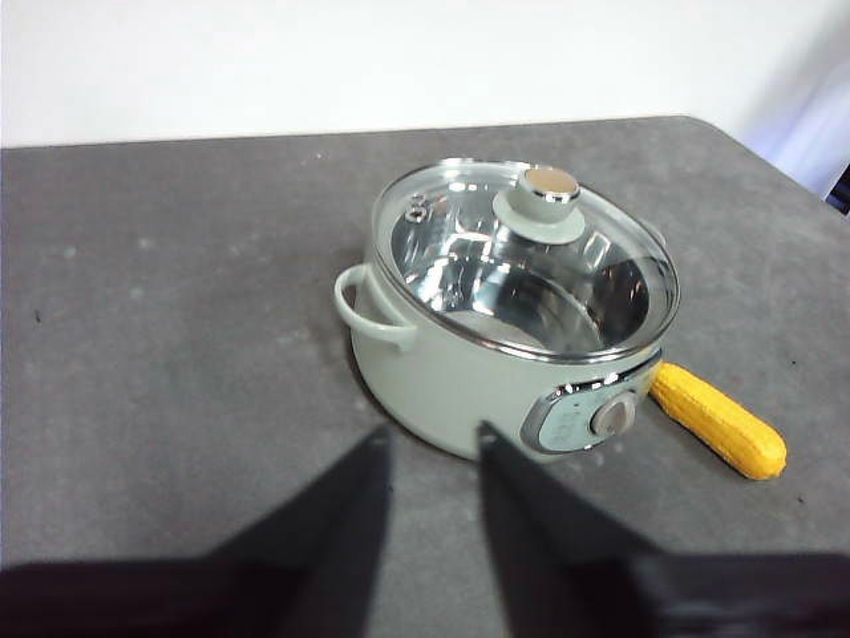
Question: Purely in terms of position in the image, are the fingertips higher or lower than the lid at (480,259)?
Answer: Lower.

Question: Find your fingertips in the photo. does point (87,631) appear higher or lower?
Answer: Lower.

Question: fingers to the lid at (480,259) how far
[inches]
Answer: 17 in.

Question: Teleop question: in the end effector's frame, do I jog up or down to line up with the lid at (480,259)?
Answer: Down.

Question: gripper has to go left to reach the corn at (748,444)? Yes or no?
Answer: No.

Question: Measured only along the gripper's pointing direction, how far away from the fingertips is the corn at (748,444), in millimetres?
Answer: 310 mm.

